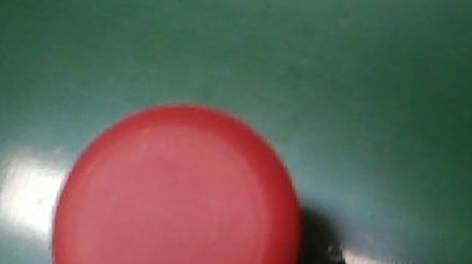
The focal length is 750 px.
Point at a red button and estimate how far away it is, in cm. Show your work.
Position in the image: (176, 228)
Edges: (54, 233), (300, 233)
Apparent size = 300 - 54 = 246 px
True size ≈ 3.4 cm
Distance = focal length × true size / apparent size = 750 × 3.4 / 246 = 10.4 cm
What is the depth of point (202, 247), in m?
0.100
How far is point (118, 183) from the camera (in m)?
0.104
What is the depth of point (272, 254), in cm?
9.9
